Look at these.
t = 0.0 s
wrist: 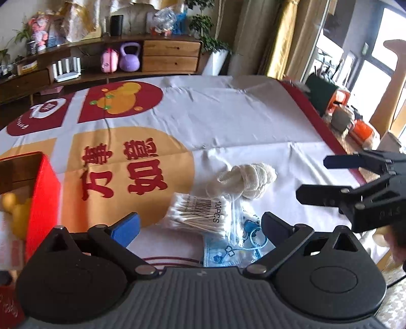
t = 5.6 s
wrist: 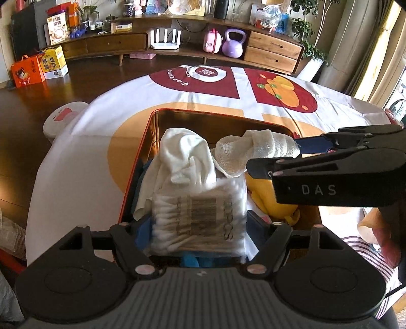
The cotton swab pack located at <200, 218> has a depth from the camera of 13 centimetres.
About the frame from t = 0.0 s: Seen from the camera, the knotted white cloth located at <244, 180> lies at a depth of 26 centimetres.
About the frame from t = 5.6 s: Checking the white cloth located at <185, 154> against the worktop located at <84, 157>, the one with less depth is the white cloth.
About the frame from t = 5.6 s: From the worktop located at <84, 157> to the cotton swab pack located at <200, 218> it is 20 centimetres.
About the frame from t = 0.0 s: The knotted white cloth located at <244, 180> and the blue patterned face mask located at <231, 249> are 10 centimetres apart.
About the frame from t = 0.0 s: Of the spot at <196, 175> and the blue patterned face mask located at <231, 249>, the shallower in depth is the blue patterned face mask located at <231, 249>.
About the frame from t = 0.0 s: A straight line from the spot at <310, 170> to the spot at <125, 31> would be 190 centimetres long.
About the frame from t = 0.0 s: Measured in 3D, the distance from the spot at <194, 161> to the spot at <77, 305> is 28 centimetres.
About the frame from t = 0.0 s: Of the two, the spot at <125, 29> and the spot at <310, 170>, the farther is the spot at <125, 29>.
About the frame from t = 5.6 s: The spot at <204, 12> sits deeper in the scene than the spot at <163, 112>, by 105 centimetres.
